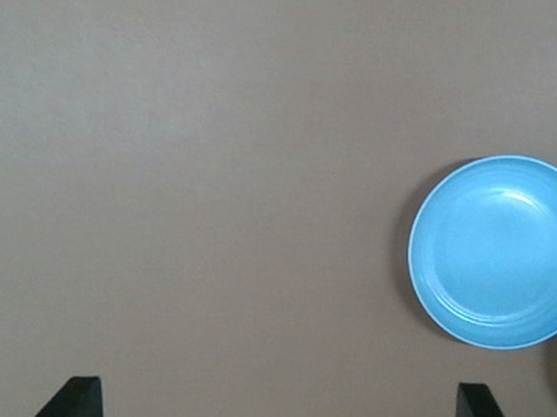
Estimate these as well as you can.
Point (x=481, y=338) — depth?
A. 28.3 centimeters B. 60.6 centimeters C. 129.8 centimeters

B.

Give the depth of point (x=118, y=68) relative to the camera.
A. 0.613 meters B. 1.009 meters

A.

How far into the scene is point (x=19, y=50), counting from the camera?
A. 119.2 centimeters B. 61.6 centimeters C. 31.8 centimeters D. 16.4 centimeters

B.

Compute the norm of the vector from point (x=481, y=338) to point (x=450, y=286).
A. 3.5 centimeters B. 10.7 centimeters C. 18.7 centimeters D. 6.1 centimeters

D.

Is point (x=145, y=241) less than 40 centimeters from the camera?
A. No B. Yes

A.

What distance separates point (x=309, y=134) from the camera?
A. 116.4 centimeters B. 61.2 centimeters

B.

